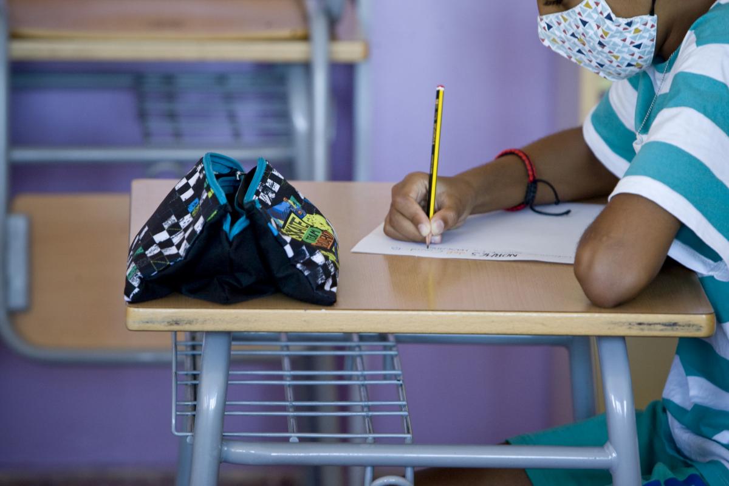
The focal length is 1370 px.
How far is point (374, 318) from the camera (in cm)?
127.5
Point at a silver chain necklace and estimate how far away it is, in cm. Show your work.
Position in the image: (652, 104)
Opposite edges: (635, 150), (674, 51)
Apparent size = √((674 - 635)² + (150 - 51)²) = 106 px
Actual size ≈ 11.9 cm
Depth = focal length · actual size / apparent size = 1370 · 11.9 / 106 = 153.8 cm
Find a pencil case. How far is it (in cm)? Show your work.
Position in the image: (233, 239)
Opposite edges: (132, 240), (335, 239)
Apparent size = √((335 - 132)² + (240 - 239)²) = 203 px
Actual size ≈ 18.9 cm
Depth = focal length · actual size / apparent size = 1370 · 18.9 / 203 = 127.6 cm
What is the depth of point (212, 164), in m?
1.317
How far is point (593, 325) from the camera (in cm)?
127.6
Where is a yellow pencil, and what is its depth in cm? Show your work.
Position in the image: (435, 156)
Opposite edges: (426, 246), (441, 84)
Apparent size = √((441 - 426)² + (246 - 84)²) = 163 px
Actual size ≈ 17.2 cm
Depth = focal length · actual size / apparent size = 1370 · 17.2 / 163 = 144.6 cm
